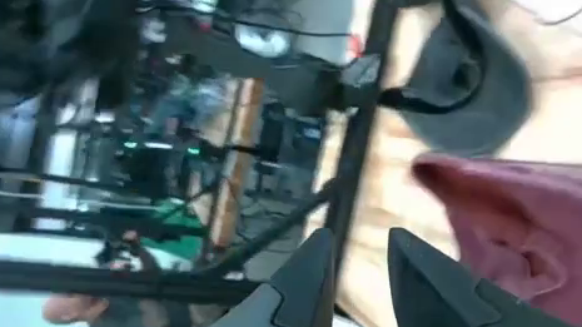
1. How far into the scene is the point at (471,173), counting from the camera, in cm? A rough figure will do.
I'd estimate 31 centimeters.
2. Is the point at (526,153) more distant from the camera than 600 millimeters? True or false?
false
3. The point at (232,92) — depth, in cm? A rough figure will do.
I'd say 198 centimeters.
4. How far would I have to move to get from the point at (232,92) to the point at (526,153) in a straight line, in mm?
It comes to 1682 millimeters.
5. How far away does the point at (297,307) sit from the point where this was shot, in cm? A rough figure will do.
7 centimeters.
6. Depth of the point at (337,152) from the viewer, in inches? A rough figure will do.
32 inches.
